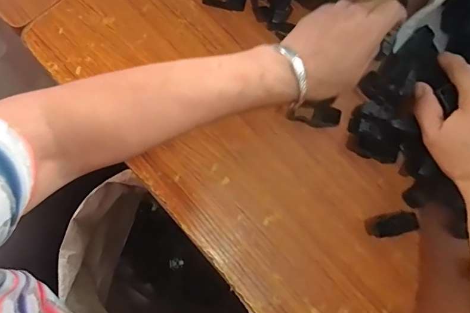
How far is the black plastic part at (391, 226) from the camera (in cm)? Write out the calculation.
Edges: (365, 230), (417, 218)
Physical size ≈ 5.3 cm
Size in pixels = √((417 - 365)² + (230 - 218)²) = 53 px
Focal length ≈ 380 px
Depth = focal length × physical size / size in pixels = 380 × 5.3 / 53 = 38.0 cm
